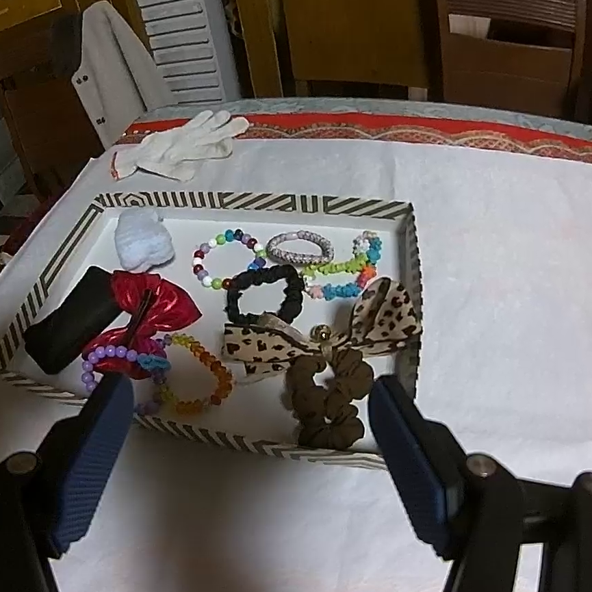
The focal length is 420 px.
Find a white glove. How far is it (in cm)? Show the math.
Position in the image: (176, 152)
Endpoints: (118, 179), (249, 122)
Apparent span = sqrt((249 - 118)**2 + (179 - 122)**2) = 143 px
Real span ~ 19.1 cm
Depth = focal length * real span / apparent span = 420 * 19.1 / 143 = 56.1 cm
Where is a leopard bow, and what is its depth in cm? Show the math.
Position in the image: (385, 322)
Endpoints: (236, 361), (415, 306)
Apparent span = sqrt((415 - 236)**2 + (361 - 306)**2) = 187 px
Real span ~ 12.6 cm
Depth = focal length * real span / apparent span = 420 * 12.6 / 187 = 28.3 cm
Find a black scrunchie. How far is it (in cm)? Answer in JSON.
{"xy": [256, 276], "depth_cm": 35.6}
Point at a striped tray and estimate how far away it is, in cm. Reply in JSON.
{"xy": [252, 421], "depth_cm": 28.0}
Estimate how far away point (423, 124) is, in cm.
50.9
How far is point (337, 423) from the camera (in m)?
0.253
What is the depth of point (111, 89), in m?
0.946
